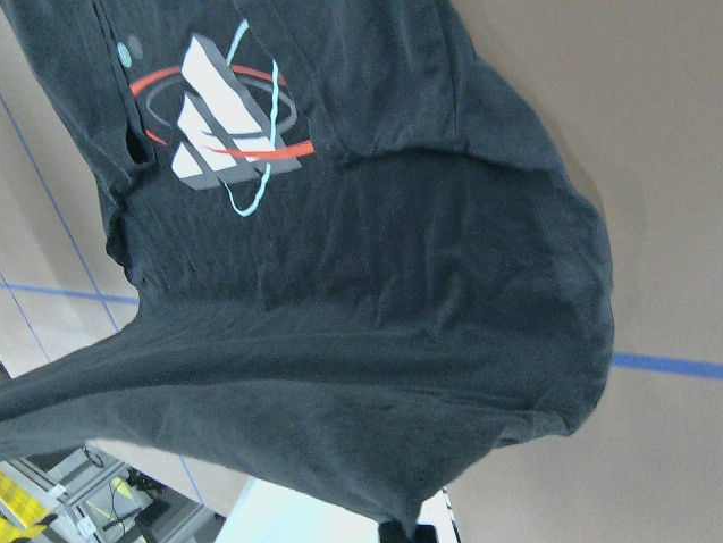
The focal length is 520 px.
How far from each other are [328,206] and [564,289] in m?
0.179

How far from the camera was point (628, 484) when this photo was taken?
1.150 feet

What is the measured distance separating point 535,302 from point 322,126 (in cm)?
18.4

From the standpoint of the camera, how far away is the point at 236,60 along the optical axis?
38.1cm

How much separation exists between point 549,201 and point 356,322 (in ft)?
0.622

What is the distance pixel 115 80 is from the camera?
1.580 feet

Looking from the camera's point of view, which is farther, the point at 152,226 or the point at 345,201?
the point at 152,226

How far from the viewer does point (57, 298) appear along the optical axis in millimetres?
858

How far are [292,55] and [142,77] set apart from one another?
181 mm

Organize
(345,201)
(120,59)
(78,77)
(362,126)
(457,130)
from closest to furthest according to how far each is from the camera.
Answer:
(457,130) → (362,126) → (345,201) → (120,59) → (78,77)

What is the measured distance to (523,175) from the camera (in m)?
0.290

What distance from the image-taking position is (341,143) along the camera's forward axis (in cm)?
36.1

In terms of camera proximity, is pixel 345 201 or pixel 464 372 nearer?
pixel 464 372

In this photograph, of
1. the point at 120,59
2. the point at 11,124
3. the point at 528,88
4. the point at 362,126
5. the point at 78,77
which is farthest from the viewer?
the point at 11,124

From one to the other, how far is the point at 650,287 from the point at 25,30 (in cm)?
61.4

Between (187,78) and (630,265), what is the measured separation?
1.152 ft

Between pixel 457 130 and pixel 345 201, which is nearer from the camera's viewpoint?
pixel 457 130

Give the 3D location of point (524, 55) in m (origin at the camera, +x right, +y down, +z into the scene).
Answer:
(0.083, -0.110, 0.265)

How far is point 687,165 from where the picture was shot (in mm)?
244

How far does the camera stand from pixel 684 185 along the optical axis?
0.249 m

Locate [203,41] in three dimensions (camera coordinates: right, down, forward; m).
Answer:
(-0.118, -0.172, 0.391)

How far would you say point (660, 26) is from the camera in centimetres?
22.6

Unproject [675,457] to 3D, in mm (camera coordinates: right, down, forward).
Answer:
(193, 114, 321)
